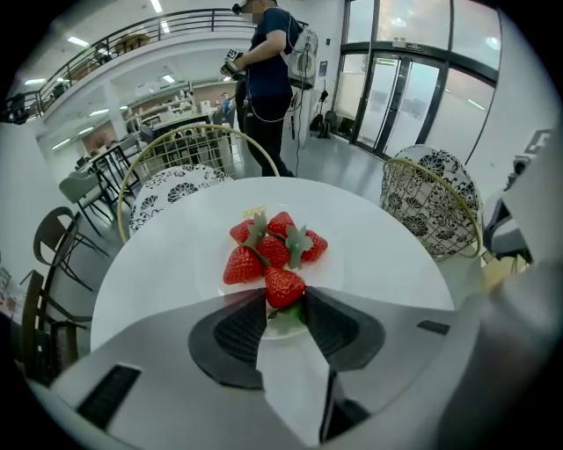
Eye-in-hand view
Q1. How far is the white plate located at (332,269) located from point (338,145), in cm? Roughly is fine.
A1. 363 centimetres.

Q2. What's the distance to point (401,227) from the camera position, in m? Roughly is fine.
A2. 0.19 metres.

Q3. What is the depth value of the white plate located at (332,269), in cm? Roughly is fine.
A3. 13 centimetres.

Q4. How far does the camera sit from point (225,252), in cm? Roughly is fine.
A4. 13 centimetres.

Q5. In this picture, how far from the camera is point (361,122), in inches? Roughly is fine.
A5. 102 inches.

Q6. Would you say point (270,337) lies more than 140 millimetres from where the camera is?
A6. No.

